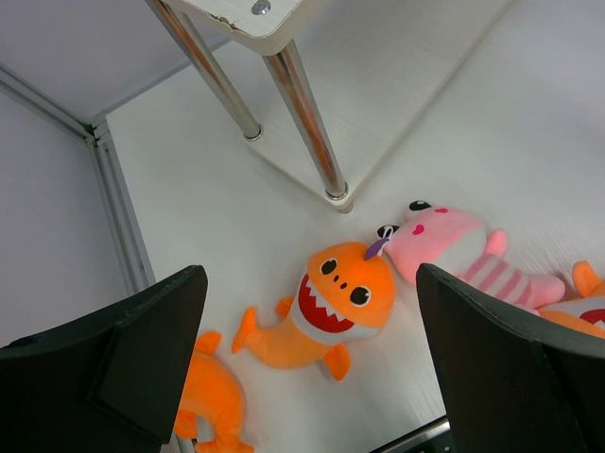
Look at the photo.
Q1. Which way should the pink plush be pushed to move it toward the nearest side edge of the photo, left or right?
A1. Right.

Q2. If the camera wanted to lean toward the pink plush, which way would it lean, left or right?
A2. Right.

